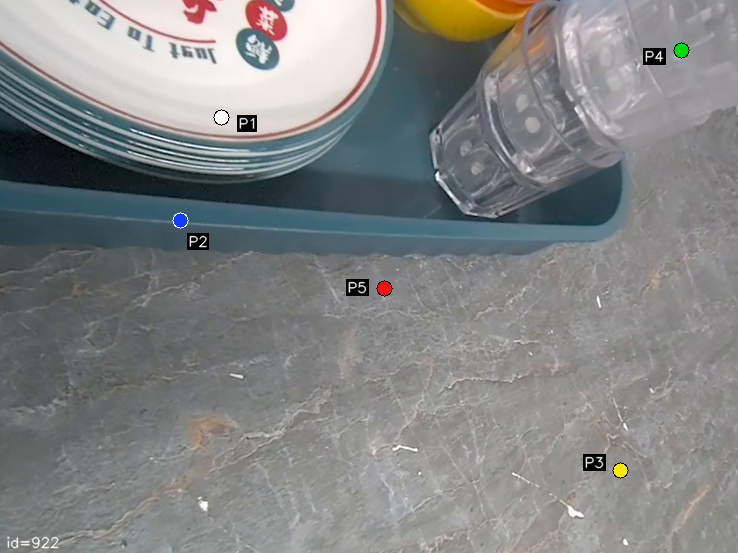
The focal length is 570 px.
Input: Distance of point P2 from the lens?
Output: approx. 19.1 cm
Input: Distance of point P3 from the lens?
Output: approx. 36.5 cm
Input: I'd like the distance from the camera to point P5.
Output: approx. 31.2 cm
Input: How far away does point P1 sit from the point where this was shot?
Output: approx. 25.0 cm
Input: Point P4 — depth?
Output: approx. 23.2 cm
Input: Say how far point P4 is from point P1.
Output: approx. 18.9 cm
